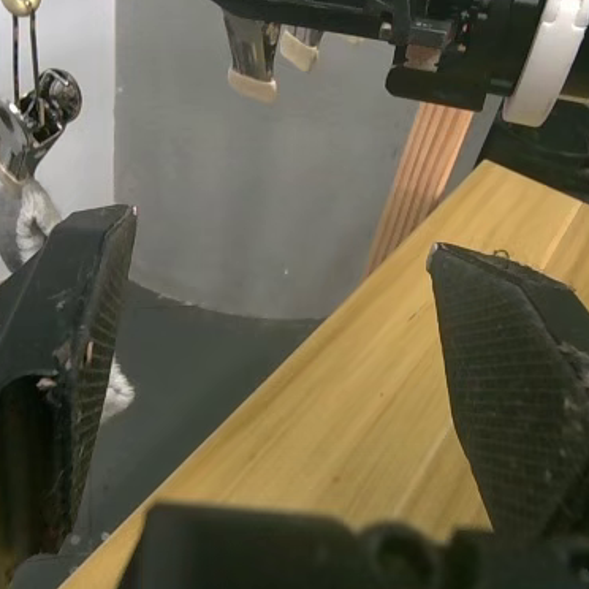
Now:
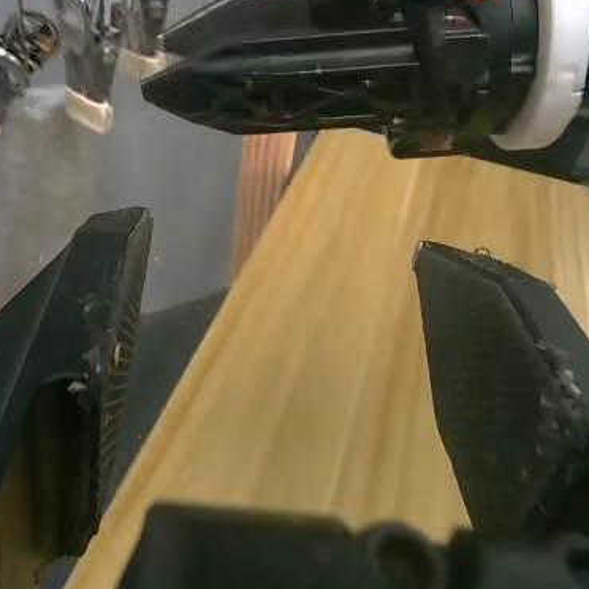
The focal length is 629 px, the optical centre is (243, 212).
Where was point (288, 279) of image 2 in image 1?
[417, 290]
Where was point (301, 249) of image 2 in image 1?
hidden
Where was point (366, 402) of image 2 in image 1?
hidden
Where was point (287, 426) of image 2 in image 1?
[387, 414]
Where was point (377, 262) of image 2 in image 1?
hidden
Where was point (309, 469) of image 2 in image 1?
[400, 456]
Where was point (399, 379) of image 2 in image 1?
hidden
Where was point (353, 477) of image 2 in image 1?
[441, 474]
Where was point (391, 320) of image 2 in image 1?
hidden
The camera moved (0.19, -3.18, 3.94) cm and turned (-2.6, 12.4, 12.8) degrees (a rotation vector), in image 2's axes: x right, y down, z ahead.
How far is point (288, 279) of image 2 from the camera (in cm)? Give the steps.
Match in image 1: (417, 290)
Lens distortion: small
Without the rotation = (417, 290) rotated by (2.6, -12.4, -12.8) degrees = (287, 235)
Disparity in y = 235 − 279 = -44 px
Pixels from centre = 235 − 212 = 23 px
Depth = (focal length × move down − pixels from centre × move ahead) ÷ disparity = (629 × (-3.18) − 23 × 3.94) ÷ (-44) = (-2000.22 − 90.62) ÷ (-44) = -2090.84 ÷ (-44) = 47.5 cm
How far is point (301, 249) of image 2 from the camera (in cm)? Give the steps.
Match in image 1: hidden, so can't triangulate
Depth by eye ≈ 50.2 cm
